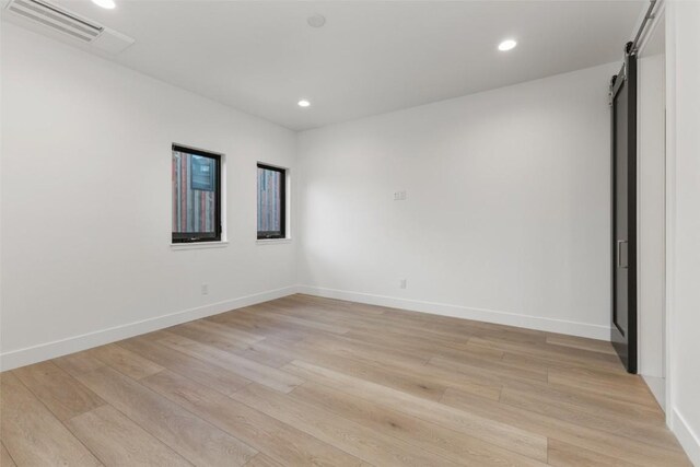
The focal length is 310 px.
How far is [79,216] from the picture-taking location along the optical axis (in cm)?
275

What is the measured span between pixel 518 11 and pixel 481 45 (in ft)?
1.40

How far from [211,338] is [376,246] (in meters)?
2.36

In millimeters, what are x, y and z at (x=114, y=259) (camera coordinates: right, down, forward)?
(-2282, 254, 2979)

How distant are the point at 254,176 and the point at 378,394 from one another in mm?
3354

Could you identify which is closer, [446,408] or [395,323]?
[446,408]

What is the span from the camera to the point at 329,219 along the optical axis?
4.82 meters

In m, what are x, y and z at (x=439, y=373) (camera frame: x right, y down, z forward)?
(0.67, 1.06, 2.33)

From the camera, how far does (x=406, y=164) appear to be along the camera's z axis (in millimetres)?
4117

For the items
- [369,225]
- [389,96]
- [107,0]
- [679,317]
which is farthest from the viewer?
[369,225]

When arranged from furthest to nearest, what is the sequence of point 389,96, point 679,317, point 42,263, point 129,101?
point 389,96, point 129,101, point 42,263, point 679,317

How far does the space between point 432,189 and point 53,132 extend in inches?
150

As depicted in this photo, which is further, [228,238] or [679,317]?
[228,238]

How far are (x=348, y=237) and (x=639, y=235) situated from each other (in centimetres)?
321

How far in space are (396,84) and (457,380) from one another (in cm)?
297

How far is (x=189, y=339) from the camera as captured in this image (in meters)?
3.01

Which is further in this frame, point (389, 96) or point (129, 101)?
point (389, 96)

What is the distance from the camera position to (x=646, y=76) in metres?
2.23

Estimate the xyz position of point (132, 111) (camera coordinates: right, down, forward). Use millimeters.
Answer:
(-2189, -1235, 3102)

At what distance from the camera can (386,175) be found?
168 inches

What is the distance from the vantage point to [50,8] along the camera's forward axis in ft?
7.27

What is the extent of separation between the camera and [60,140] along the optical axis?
2631mm

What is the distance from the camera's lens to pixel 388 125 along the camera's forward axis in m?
4.25
